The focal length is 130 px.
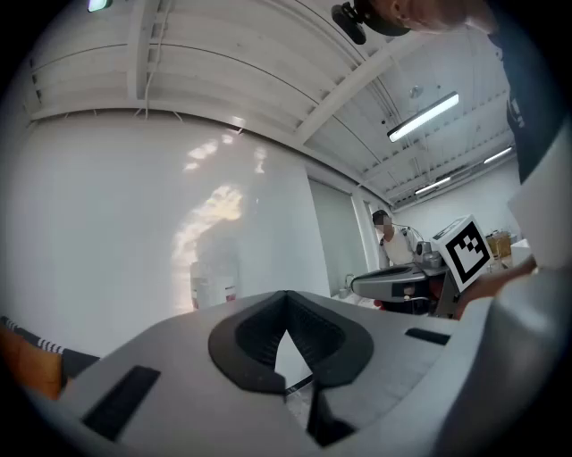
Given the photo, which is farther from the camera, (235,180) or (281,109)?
(281,109)

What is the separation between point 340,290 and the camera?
1302mm

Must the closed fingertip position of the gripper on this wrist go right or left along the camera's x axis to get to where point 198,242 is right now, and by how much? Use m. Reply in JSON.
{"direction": "left", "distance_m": 0.574}

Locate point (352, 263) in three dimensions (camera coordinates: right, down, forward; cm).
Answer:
(101.6, 57.5, 186.7)

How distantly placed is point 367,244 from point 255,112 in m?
2.69

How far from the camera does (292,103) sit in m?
1.14

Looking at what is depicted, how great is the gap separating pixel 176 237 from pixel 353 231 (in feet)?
7.78

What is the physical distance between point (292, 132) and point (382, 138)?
1.41 m

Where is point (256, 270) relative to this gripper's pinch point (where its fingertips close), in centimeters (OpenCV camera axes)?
(-22.2, 28.0, 84.0)

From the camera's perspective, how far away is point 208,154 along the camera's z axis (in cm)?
99.2

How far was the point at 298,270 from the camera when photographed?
1.16 metres

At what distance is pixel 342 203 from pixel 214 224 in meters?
2.09

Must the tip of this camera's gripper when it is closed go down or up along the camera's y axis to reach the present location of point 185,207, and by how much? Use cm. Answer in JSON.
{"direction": "up", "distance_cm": 17.9}

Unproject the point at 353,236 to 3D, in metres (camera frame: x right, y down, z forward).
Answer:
(1.152, 0.175, 2.125)

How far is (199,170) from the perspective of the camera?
0.92 meters

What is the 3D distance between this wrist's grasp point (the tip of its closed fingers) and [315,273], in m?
1.24

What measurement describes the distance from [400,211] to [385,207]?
2.426ft

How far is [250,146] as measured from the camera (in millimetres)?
1276

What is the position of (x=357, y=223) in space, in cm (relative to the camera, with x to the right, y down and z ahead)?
(138.6, -4.2, 238.3)

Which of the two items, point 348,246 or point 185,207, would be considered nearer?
point 185,207

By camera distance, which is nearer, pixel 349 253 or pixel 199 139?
pixel 199 139

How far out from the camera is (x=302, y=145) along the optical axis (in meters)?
1.51

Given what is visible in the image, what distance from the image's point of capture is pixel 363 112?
1.22m

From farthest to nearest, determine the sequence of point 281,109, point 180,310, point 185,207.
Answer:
1. point 281,109
2. point 185,207
3. point 180,310

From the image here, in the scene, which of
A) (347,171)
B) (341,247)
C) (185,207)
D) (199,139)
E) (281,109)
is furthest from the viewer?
(347,171)

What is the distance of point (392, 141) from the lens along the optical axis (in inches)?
49.59

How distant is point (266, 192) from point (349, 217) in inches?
64.85
